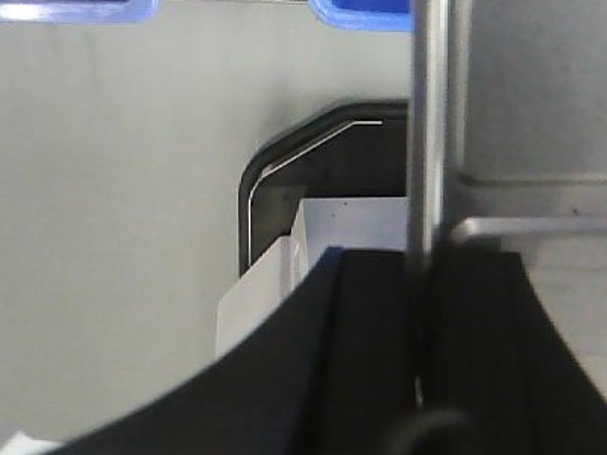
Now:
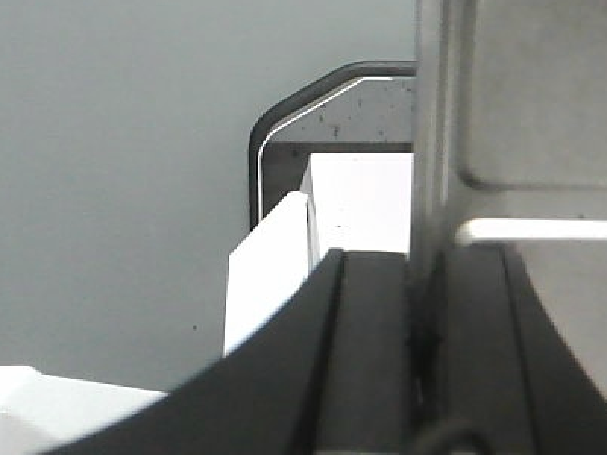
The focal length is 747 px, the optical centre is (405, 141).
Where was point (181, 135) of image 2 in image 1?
[170, 177]
